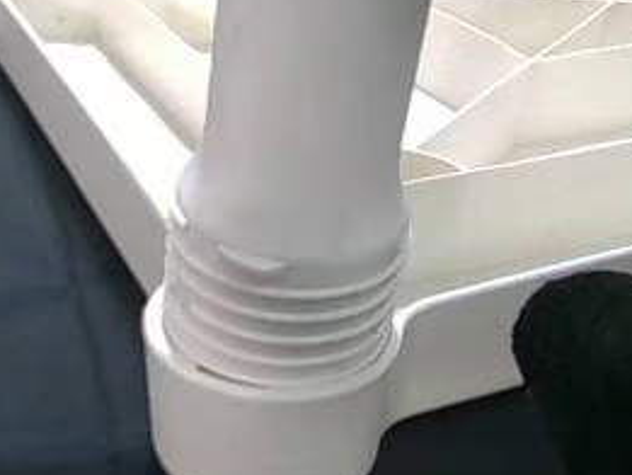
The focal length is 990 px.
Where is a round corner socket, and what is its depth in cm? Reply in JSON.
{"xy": [257, 451], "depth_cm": 22.6}
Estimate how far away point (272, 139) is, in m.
0.19
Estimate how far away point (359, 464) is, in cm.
23.8
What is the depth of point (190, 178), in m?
0.21
